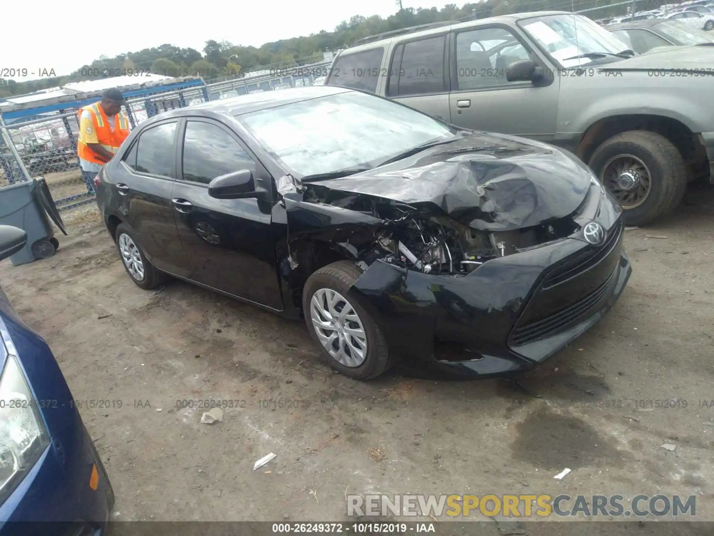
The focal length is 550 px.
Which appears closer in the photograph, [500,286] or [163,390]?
[500,286]

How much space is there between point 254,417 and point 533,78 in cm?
393

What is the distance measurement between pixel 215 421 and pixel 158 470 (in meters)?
0.43

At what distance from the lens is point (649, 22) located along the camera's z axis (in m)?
7.70

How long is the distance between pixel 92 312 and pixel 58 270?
1.86 m

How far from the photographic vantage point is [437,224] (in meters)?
2.93

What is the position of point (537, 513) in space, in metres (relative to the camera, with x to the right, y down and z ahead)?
(0.76, 1.02, 2.32)

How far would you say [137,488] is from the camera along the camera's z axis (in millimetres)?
2887

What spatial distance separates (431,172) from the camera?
3203mm

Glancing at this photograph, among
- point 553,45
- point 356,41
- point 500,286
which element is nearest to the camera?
point 500,286

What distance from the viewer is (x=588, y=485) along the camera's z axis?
2.40 metres

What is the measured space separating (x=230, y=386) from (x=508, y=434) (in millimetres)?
1804

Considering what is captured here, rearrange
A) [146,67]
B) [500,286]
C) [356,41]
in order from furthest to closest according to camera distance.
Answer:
[146,67] > [356,41] > [500,286]

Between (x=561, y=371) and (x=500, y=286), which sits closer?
(x=500, y=286)

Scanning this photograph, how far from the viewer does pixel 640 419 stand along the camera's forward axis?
8.97ft

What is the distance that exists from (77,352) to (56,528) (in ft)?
9.38

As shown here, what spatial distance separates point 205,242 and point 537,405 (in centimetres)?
251

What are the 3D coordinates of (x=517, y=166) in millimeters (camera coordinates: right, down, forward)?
(929, -589, 3213)

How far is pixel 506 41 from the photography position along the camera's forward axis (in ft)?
17.7

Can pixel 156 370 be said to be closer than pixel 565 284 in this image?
No

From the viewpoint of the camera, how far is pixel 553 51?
5.26 m

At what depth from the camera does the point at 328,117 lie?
13.3ft

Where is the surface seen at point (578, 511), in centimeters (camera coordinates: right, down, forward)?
(91, 100, 229)
